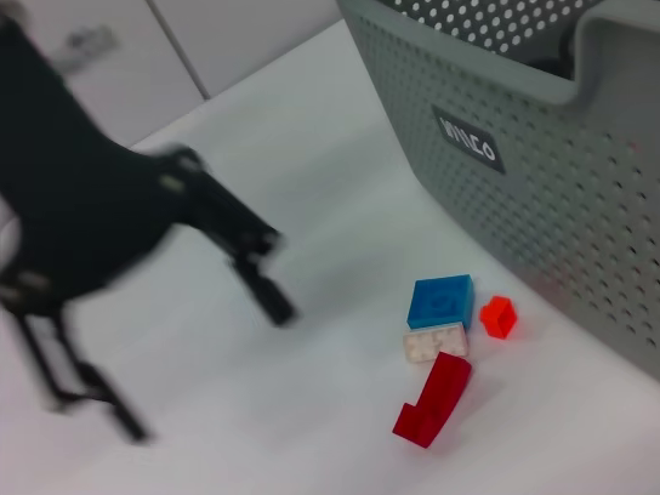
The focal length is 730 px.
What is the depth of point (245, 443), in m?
0.40
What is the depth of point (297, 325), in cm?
44.7
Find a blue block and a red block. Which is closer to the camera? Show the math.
Blue block: pixel (442, 302), depth: about 39.8 cm
Red block: pixel (420, 424), depth: about 34.9 cm
Comparison: 34.9 < 39.8
Closer to the camera: red block
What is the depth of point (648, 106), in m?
0.20
